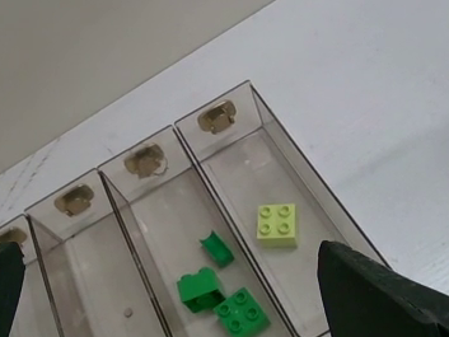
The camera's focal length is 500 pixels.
Check the distance from my fingertips to the green lego at (242, 317). A rough figure will do.
Around 254 millimeters.
What is the separation between the fingertips and the yellow brick at (276, 232)? A rough figure will do.
Around 276 millimeters.
